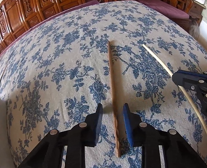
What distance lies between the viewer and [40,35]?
11.74 inches

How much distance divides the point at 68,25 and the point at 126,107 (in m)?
0.317

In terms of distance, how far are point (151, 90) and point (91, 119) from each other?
0.097 meters

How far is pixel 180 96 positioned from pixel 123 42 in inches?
5.98

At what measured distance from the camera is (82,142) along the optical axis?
0.209ft

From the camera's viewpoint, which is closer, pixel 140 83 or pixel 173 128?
pixel 173 128

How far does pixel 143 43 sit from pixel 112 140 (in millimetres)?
190

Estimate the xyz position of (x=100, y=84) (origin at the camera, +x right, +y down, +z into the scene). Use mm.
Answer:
(-5, 1, 151)

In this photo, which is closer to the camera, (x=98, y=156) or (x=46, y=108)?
(x=98, y=156)

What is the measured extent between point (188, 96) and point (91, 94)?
6.15 inches

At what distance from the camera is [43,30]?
311mm

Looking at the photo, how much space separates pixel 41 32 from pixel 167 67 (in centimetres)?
45.0

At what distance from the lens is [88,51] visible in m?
0.192

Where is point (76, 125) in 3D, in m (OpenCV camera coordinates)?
(-0.025, 0.036, 0.079)

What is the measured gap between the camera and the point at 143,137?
0.211ft

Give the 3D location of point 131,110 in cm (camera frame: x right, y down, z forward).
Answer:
(3.7, 3.5, 12.5)

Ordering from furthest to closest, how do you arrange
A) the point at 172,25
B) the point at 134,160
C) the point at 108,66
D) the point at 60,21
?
1. the point at 60,21
2. the point at 172,25
3. the point at 108,66
4. the point at 134,160

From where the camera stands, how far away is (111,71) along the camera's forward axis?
156 mm

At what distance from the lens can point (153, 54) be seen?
0.161 meters

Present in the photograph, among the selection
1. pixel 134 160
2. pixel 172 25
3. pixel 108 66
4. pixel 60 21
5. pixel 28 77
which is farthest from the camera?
pixel 60 21

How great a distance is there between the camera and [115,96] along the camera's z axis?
138mm

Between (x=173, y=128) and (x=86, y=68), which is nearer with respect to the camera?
(x=173, y=128)

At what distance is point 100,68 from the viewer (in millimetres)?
166
